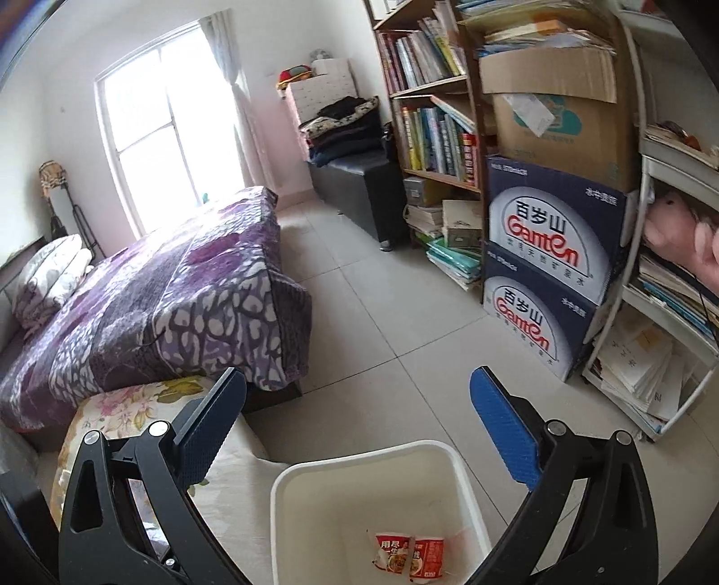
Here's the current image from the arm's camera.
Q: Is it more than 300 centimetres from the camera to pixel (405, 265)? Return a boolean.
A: false
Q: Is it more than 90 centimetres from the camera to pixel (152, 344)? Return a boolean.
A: false
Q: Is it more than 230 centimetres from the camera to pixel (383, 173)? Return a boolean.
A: false
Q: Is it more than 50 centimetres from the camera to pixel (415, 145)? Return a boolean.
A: true
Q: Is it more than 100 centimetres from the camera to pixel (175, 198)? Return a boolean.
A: true
